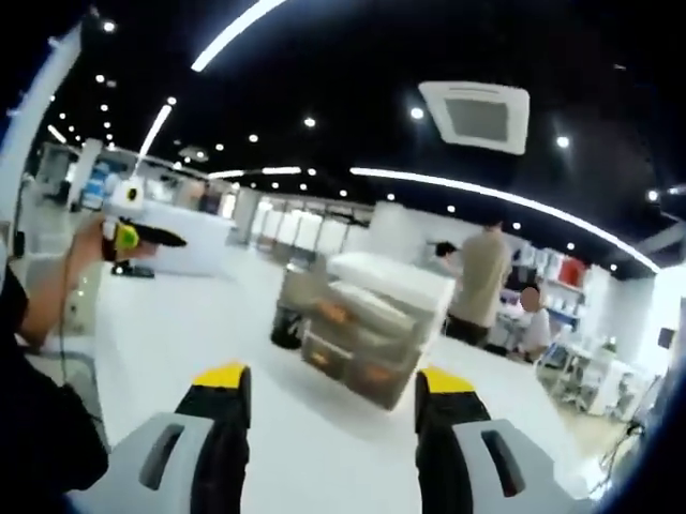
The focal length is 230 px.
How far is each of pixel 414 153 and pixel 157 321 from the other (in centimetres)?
348.8

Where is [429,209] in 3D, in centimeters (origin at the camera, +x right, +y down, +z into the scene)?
(210.6, -128.0, 480.9)

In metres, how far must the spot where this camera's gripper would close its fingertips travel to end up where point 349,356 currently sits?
0.284

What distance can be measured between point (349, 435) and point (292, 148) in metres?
4.483

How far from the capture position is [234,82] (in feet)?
6.680

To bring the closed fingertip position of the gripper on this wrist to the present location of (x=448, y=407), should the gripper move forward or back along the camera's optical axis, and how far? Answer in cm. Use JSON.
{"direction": "back", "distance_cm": 5.8}

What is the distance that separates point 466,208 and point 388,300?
4.879m

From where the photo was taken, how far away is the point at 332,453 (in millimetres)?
220

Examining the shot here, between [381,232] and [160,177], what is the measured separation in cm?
578.9

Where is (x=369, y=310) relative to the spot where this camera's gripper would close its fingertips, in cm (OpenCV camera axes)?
(2.7, -0.2, 13.8)

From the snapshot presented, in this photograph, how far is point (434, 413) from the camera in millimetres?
68

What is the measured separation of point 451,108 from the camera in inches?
55.88

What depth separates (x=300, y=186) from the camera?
17.470 feet

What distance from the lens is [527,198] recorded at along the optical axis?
8.473ft

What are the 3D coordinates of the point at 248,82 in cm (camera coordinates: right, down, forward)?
(-114.4, -233.8, 204.2)

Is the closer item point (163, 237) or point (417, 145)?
point (163, 237)

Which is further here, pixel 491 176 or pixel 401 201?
pixel 401 201

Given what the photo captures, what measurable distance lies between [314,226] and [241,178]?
2.343 meters

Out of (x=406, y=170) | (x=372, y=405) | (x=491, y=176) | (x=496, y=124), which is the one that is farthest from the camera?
(x=406, y=170)

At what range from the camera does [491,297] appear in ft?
4.551

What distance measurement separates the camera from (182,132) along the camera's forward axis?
352.0 centimetres

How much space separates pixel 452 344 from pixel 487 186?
324.9 cm

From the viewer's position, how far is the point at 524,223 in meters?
3.472

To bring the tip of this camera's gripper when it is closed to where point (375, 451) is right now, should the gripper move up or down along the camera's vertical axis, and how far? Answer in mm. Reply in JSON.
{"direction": "down", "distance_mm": 206}

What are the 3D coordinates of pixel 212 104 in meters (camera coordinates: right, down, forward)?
(-2.009, -2.595, 2.562)

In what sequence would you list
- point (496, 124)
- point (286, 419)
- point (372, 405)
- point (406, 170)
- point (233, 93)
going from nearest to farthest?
point (286, 419)
point (372, 405)
point (496, 124)
point (233, 93)
point (406, 170)

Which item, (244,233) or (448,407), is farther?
(244,233)
